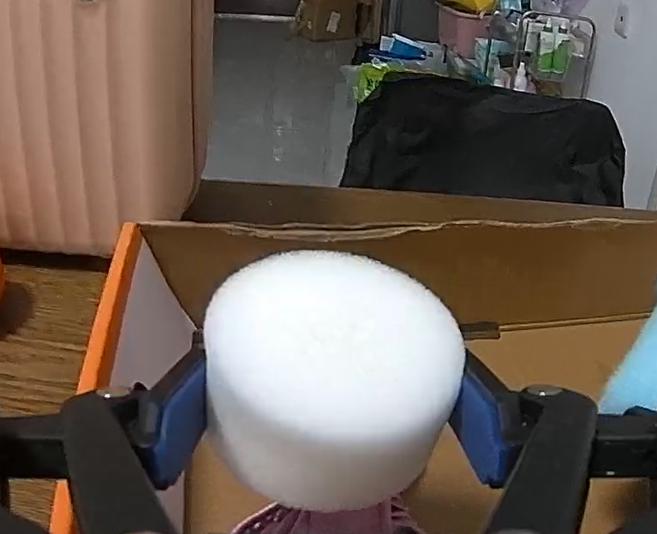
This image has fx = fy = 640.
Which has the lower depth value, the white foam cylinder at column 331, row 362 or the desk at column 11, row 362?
The nearer one is the white foam cylinder.

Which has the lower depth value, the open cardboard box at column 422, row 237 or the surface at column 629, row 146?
The nearer one is the open cardboard box at column 422, row 237.

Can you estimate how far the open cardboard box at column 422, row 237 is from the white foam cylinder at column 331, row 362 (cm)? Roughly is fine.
Somewhere around 19cm.

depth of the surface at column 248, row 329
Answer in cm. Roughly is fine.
13cm, roughly.

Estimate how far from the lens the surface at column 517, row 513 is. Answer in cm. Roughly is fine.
Somewhere near 7cm.

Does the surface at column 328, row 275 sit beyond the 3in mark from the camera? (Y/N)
Y

